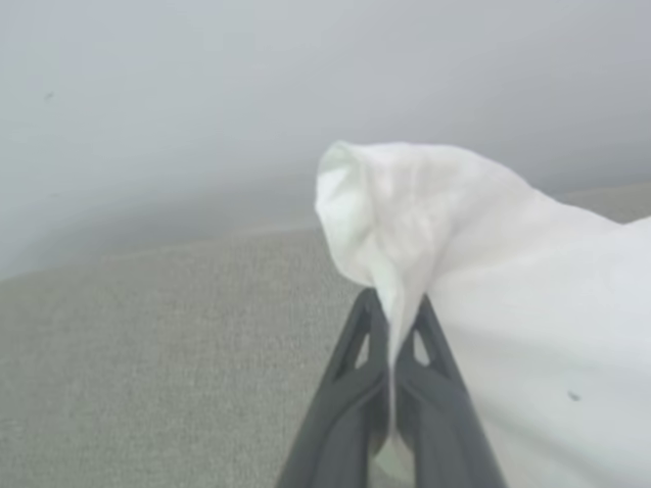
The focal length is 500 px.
1. I'd like the distance from the camera to the surface at (x=59, y=108). (in inches)
approx. 17.7 inches
2. Measure how far the surface at (x=234, y=63) and the surface at (x=151, y=84) are from each other. (in inches)
approx. 2.7 inches
3. Tell me the distance from the viewpoint to the surface at (x=254, y=261). (in inches)
approx. 14.8 inches
4. I'd like the distance from the camera to the surface at (x=351, y=103). (in inches)
approx. 17.4 inches
5. Could you estimate how far the surface at (x=234, y=63) is from the camera in inches?
approx. 16.4 inches
6. In this picture, how far from the camera is the surface at (x=151, y=84) in inches?
approx. 17.0 inches
